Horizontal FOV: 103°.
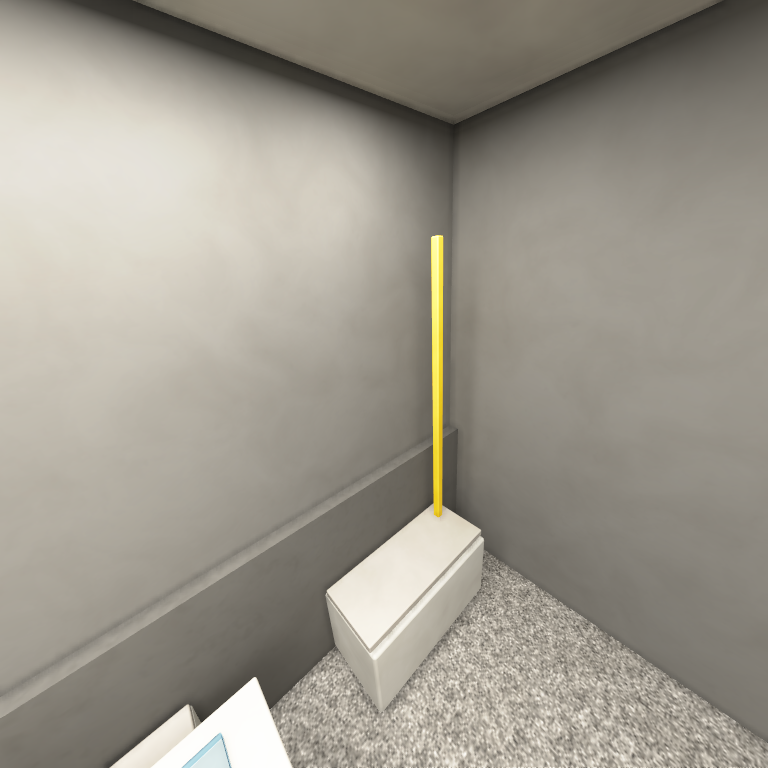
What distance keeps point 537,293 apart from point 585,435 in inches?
32.70

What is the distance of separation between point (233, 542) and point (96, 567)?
18.47 inches

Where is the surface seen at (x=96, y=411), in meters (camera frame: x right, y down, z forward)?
(-0.932, 0.089, 0.980)

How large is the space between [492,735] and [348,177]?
2836 millimetres

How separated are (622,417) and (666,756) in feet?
5.318

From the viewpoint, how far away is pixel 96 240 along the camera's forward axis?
2.931ft

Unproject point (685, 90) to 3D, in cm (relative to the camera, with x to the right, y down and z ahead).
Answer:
(108.5, -105.7, 108.8)

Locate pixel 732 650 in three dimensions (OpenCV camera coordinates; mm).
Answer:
(1685, 1289, 1461)

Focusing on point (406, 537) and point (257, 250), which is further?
point (406, 537)

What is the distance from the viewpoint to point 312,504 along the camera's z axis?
1668 millimetres

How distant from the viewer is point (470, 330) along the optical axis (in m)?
2.034

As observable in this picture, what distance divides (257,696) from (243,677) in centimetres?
60.2

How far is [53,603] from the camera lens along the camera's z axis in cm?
101.7

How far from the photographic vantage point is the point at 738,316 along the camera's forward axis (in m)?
1.147

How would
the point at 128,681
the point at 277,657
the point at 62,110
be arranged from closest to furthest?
the point at 62,110 < the point at 128,681 < the point at 277,657

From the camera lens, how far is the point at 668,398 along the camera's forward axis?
4.492 feet

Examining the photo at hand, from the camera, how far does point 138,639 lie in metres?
1.148

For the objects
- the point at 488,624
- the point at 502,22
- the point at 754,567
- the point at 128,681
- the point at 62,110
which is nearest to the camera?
the point at 62,110

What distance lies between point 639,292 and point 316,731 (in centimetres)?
270.9

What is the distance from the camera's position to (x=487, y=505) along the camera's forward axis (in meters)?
2.372

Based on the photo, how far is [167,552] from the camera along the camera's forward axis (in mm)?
1222

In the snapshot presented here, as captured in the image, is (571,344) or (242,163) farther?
(571,344)

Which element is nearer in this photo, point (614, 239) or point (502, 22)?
point (502, 22)
